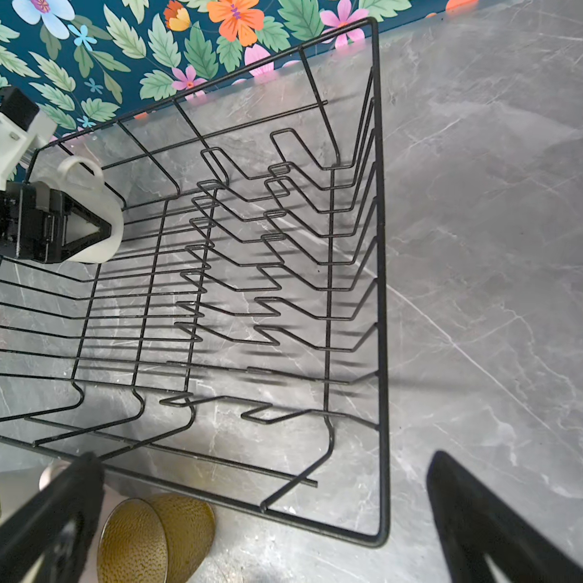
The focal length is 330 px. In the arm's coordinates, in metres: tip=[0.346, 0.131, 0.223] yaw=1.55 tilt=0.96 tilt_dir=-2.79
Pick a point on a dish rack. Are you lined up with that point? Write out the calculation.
Dish rack: pixel (192, 359)
Spot straight below the gripper: (374, 449)
Offset right in the picture ≈ -0.185 m
Offset up in the picture ≈ 0.081 m
Picture right, in the arm's axes = (cos(yaw), sin(yaw)) = (cos(1.55), sin(1.55)) = (0.021, 1.000)
Picture up, in the arm's axes = (-sin(yaw), cos(yaw)) = (-1.000, 0.021)
Move = offset right × picture right + offset up × picture up = -0.185 × (0.021, 1.000) + 0.081 × (-1.000, 0.021) = (-0.085, -0.183) m
Target = tip + move = (0.346, 0.131) + (-0.085, -0.183) = (0.261, -0.052) m
Distance to move = √((-0.085)² + (-0.183)²) = 0.202 m
Lined up (within 0.02 m)? 0.202 ≥ 0.02, so no
